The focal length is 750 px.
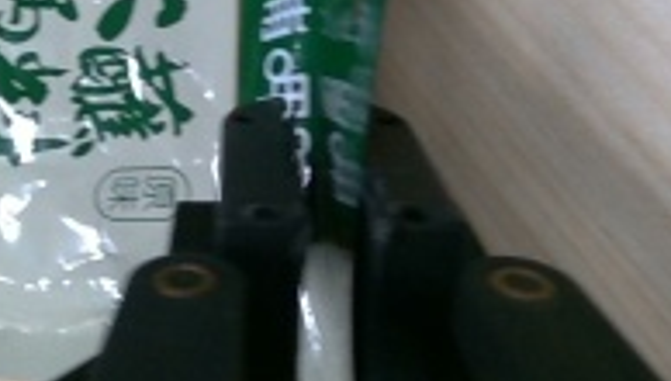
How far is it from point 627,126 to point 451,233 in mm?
52

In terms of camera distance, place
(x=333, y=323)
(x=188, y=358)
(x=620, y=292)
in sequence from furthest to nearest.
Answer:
(x=620, y=292) → (x=333, y=323) → (x=188, y=358)

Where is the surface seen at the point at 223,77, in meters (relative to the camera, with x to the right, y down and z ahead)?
(-0.018, -0.018, 0.118)

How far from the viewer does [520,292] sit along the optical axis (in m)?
0.071

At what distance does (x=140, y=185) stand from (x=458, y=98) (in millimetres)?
54

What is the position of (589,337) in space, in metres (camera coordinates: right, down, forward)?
(0.020, 0.012, 0.065)

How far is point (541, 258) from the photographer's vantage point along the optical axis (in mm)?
118

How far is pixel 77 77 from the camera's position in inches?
5.23

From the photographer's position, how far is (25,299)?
132 millimetres

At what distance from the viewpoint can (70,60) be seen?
133 mm

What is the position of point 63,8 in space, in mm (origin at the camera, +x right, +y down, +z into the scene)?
(-51, -34, 134)

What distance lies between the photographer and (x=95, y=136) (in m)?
0.132

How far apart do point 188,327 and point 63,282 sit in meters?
0.075

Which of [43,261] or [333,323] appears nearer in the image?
[333,323]

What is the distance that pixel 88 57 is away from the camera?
13.3 centimetres

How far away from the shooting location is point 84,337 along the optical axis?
11.9 centimetres

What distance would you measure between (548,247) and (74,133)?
3.22 inches

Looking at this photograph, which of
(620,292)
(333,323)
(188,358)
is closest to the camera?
(188,358)

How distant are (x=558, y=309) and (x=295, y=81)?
4.6 centimetres

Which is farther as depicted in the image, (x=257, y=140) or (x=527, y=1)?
(x=527, y=1)

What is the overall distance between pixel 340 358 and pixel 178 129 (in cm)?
5.1

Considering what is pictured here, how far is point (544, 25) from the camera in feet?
0.389

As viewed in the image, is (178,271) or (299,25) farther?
(299,25)
